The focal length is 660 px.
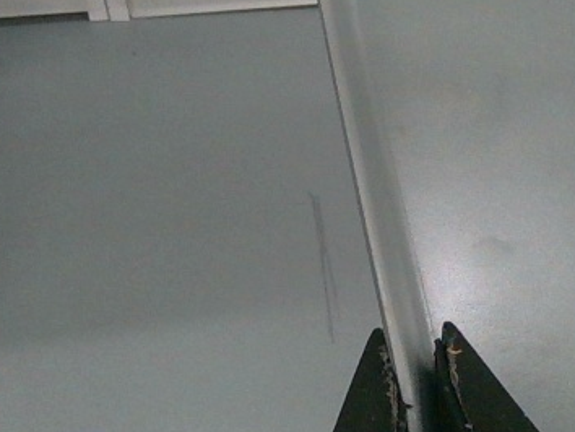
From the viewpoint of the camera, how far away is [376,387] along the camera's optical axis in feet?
0.27

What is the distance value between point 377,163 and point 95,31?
1.45 meters

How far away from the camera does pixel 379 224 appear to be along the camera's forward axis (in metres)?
0.11

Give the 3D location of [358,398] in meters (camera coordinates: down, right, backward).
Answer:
(0.022, 0.009, -0.080)

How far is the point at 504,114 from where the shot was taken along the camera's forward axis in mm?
123

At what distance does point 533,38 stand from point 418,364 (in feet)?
0.27

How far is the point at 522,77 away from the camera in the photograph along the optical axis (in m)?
0.13

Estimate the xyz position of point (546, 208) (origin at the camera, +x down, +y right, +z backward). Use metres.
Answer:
(-0.001, 0.046, -0.113)

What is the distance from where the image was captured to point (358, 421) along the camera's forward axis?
0.08 m

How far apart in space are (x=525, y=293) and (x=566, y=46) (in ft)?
0.19

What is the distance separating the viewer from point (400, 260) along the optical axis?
0.343ft

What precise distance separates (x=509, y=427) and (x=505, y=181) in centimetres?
5.4

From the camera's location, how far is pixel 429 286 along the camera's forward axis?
10.5 centimetres

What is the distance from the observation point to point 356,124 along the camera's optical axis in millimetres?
122

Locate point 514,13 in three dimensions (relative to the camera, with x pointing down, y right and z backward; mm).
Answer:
(-43, 48, -135)

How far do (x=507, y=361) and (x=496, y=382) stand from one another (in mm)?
20

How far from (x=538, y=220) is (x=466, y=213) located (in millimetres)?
13

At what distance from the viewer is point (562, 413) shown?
95 mm
